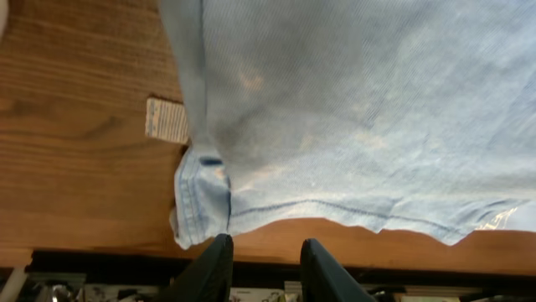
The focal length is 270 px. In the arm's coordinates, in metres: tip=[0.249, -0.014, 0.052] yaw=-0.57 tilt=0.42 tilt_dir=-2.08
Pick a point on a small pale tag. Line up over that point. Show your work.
Small pale tag: at (166, 125)
Where the gripper would land: (264, 130)
Offset right in the image ≈ -0.049 m
Offset up in the image ≈ 0.000 m
Image right, in the arm's axes = (cos(yaw), sin(yaw)) = (cos(-0.57), sin(-0.57)) = (0.842, -0.540)
Image up, in the arm's axes = (-sin(yaw), cos(yaw)) = (0.540, 0.842)
Move = offset right × image right + offset up × image up = -0.049 × (0.842, -0.540) + 0.000 × (0.540, 0.842) = (-0.041, 0.026) m
Target = tip + move = (0.249, -0.014) + (-0.041, 0.026) = (0.208, 0.012) m
Length of the move = √((-0.041)² + 0.026²) = 0.049 m
Lined up before moving (within 0.02 m)? 0.049 ≥ 0.02, so no
